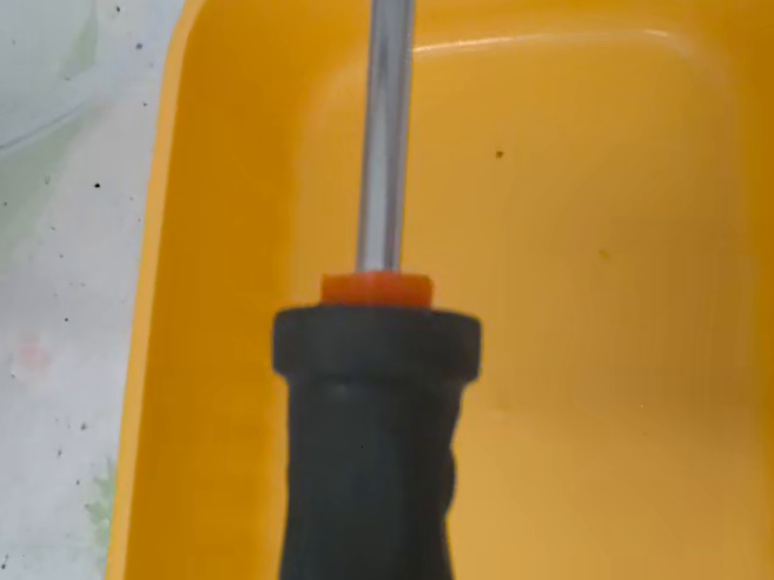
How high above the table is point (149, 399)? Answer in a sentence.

It's 5.9cm up.

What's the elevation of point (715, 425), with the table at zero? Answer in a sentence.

It's 0.0cm up.

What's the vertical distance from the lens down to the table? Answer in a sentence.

The camera is at 23.1cm.

